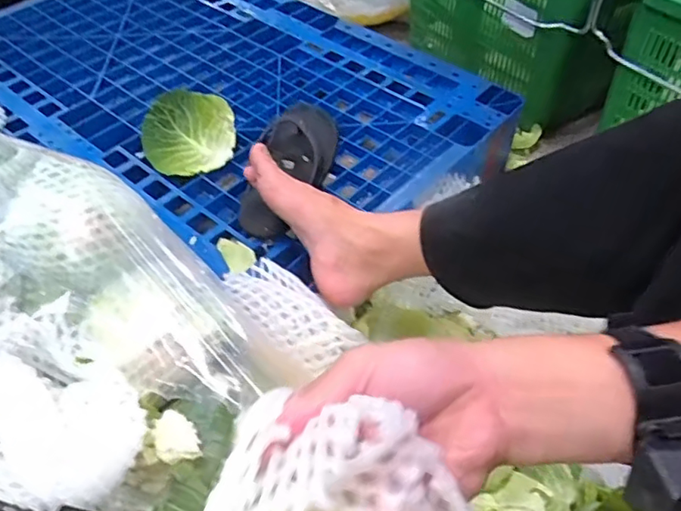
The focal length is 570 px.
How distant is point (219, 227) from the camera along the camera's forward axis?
76.6cm

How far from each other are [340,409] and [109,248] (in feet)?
1.242

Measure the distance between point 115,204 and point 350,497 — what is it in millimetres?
400

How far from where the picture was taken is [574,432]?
0.276m

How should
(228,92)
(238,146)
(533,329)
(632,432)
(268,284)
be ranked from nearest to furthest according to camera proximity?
(632,432) < (268,284) < (533,329) < (238,146) < (228,92)

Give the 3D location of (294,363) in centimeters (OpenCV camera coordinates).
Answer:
(-5.0, 11.8, 61.7)

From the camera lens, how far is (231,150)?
0.868 meters

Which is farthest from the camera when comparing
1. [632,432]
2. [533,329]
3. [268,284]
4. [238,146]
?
[238,146]

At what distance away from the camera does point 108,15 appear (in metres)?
1.191

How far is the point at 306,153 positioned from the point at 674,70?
53.9 centimetres

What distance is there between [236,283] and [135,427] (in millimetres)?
223

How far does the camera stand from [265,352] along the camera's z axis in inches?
24.39

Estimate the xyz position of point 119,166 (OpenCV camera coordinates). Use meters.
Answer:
(-0.345, -0.139, 0.882)

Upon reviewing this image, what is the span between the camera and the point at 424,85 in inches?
39.56

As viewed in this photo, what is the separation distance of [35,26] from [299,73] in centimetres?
57.2

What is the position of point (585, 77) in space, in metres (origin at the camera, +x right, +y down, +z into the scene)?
(0.433, -0.315, 1.000)

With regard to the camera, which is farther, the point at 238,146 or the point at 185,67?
the point at 185,67

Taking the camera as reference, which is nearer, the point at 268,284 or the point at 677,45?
the point at 268,284

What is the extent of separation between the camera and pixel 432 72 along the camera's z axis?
1025 millimetres

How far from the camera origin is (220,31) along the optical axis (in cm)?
112.8

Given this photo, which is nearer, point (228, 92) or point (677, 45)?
point (677, 45)

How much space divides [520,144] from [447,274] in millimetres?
540

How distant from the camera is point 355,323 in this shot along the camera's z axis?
0.731m
